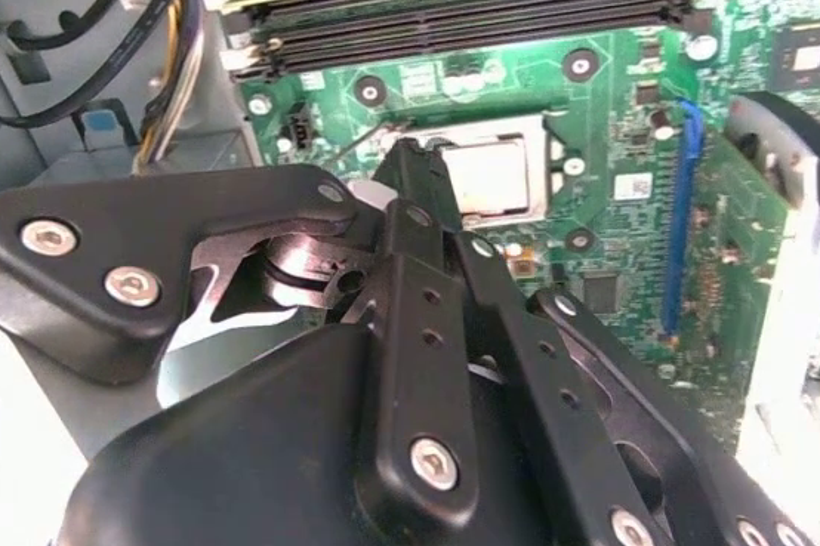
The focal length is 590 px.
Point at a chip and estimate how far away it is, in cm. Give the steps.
Pixel: (807, 49)
Endpoints: (805, 22), (805, 88)
Apparent size = 88 - 22 = 66 px
Physical size: about 2.2 cm
Depth = focal length * physical size / apparent size = 590 * 2.2 / 66 = 19.7 cm
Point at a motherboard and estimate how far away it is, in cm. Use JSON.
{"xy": [570, 62], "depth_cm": 20.4}
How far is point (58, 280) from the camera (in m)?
0.07
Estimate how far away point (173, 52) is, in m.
0.21
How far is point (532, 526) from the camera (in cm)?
7.0
